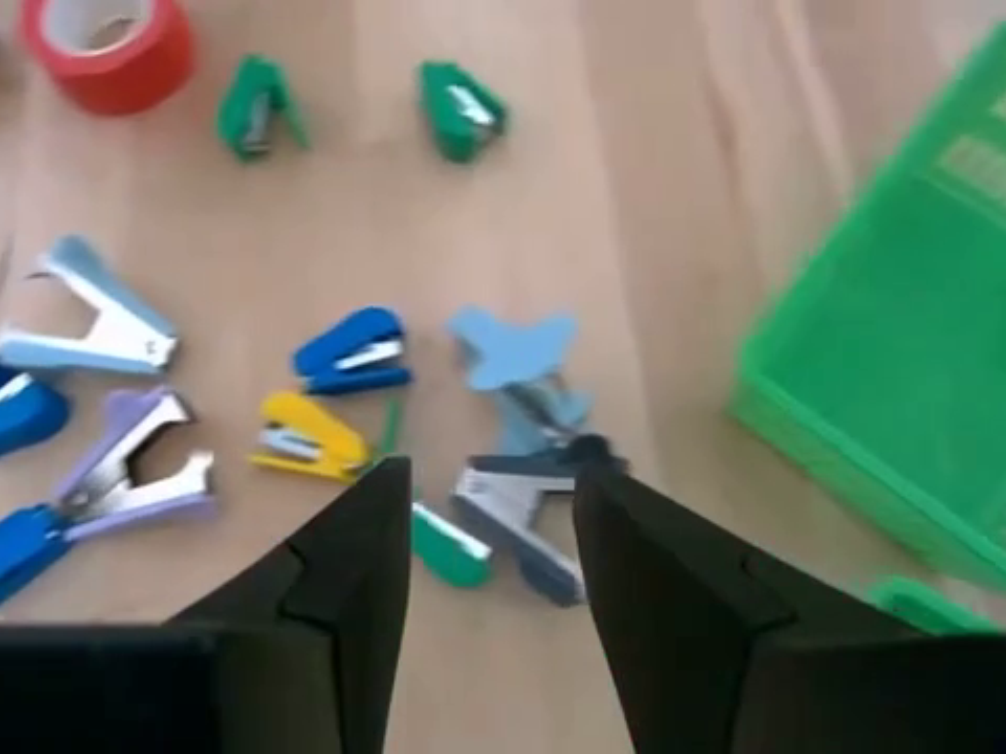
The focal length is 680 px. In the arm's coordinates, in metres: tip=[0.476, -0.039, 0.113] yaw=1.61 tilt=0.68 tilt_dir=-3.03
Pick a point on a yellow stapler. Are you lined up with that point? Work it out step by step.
Yellow stapler: pixel (311, 445)
Going straight down, the gripper lands at: (491, 546)
Gap right in the image ≈ -0.058 m
Gap up in the image ≈ 0.032 m
Image right, in the arm's axes = (cos(yaw), sin(yaw)) = (cos(1.61), sin(1.61)) = (-0.039, 0.999)
Image up, in the arm's axes = (-sin(yaw), cos(yaw)) = (-0.999, -0.039)
Move = gap right × image right + gap up × image up = -0.058 × (-0.039, 0.999) + 0.032 × (-0.999, -0.039) = (-0.030, -0.059) m
New position = tip + move = (0.476, -0.039) + (-0.030, -0.059) = (0.446, -0.098) m
Length of the move = √((-0.030)² + (-0.059)²) = 0.066 m
Lined up (within 0.02 m)? 0.066 ≥ 0.02, so no
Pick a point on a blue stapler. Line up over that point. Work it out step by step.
Blue stapler: pixel (353, 350)
Going straight down, the gripper lands at: (491, 546)
Gap right in the image ≈ -0.045 m
Gap up in the image ≈ 0.065 m
Image right, in the arm's axes = (cos(yaw), sin(yaw)) = (cos(1.61), sin(1.61)) = (-0.039, 0.999)
Image up, in the arm's axes = (-sin(yaw), cos(yaw)) = (-0.999, -0.039)
Move = gap right × image right + gap up × image up = -0.045 × (-0.039, 0.999) + 0.065 × (-0.999, -0.039) = (-0.063, -0.047) m
New position = tip + move = (0.476, -0.039) + (-0.063, -0.047) = (0.413, -0.086) m
Length of the move = √((-0.063)² + (-0.047)²) = 0.079 m
Lined up already (within 0.02 m)? 0.079 ≥ 0.02, so no
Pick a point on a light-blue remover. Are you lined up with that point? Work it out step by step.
Light-blue remover: pixel (516, 348)
Going straight down, the gripper lands at: (491, 546)
Gap right in the image ≈ 0.008 m
Gap up in the image ≈ 0.056 m
Image right, in the arm's axes = (cos(yaw), sin(yaw)) = (cos(1.61), sin(1.61)) = (-0.039, 0.999)
Image up, in the arm's axes = (-sin(yaw), cos(yaw)) = (-0.999, -0.039)
Move = gap right × image right + gap up × image up = 0.008 × (-0.039, 0.999) + 0.056 × (-0.999, -0.039) = (-0.056, 0.006) m
New position = tip + move = (0.476, -0.039) + (-0.056, 0.006) = (0.420, -0.033) m
Length of the move = √((-0.056)² + 0.006²) = 0.056 m
Lined up (within 0.02 m)? 0.056 ≥ 0.02, so no
